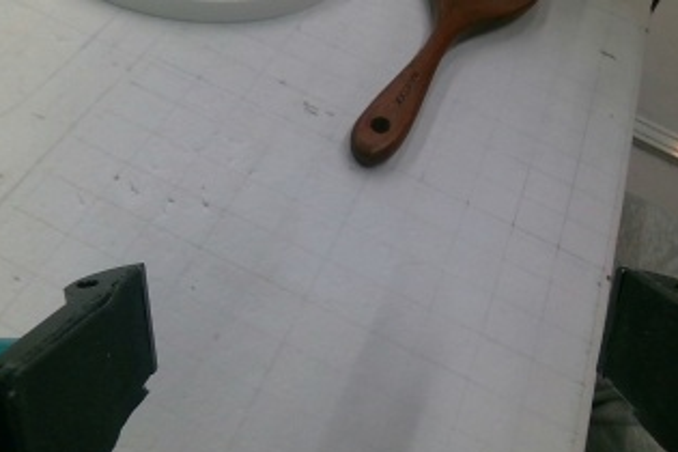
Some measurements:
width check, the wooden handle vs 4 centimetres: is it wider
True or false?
false
